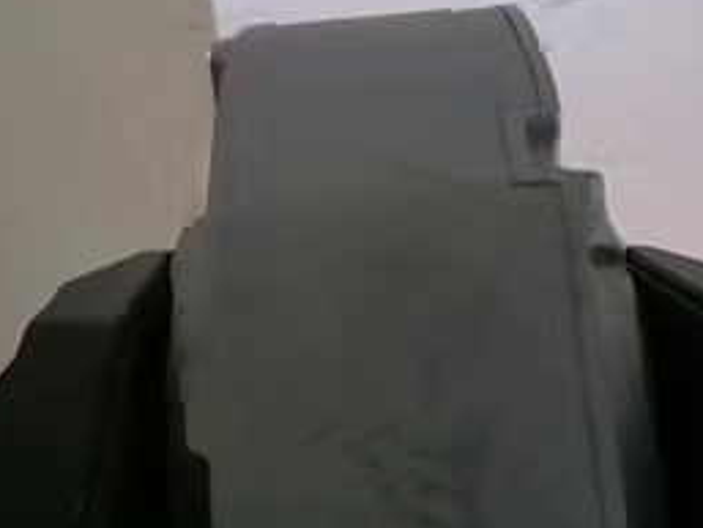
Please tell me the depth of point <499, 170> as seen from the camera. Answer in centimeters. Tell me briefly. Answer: The range from the camera to point <499, 170> is 8.9 cm.
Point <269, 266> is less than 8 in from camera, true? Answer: yes
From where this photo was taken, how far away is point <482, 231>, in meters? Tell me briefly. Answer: The range from the camera to point <482, 231> is 0.084 m.
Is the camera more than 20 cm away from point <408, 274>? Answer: no
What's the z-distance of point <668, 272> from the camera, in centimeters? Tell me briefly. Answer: In camera coordinates, point <668, 272> has a depth of 8.9 cm.
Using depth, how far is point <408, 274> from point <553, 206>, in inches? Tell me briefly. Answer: From point <408, 274> to point <553, 206> it is 0.5 in.
